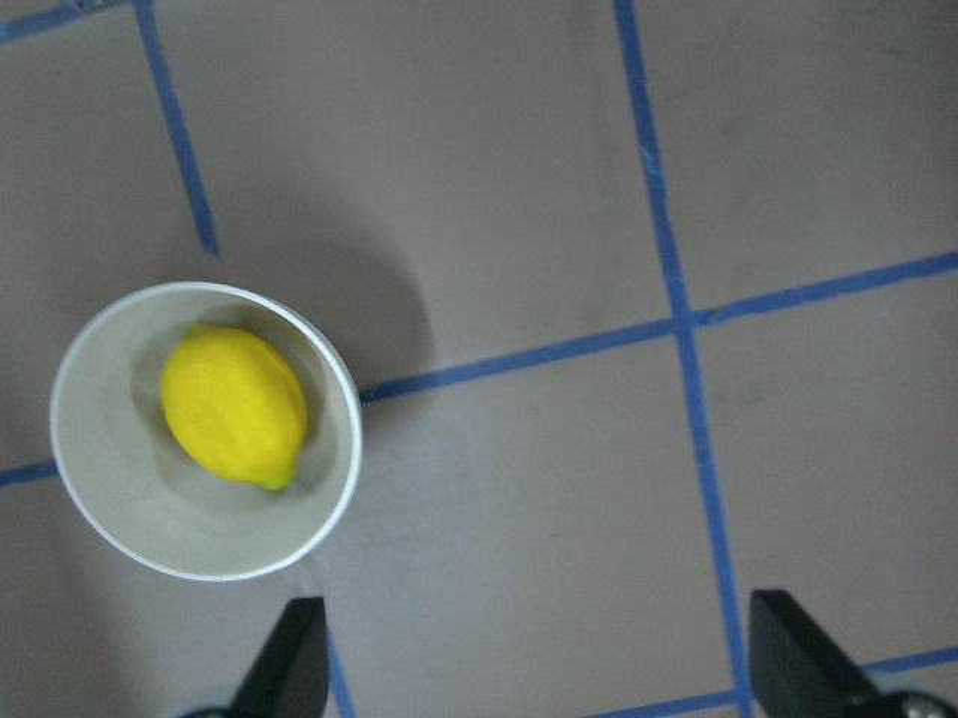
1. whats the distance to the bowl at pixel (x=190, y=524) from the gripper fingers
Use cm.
~27.4 centimetres.
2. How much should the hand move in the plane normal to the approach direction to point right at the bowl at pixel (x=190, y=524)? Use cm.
16.9 centimetres left / 5.5 centimetres down.
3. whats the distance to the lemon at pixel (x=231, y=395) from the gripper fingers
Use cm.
~22.8 centimetres.
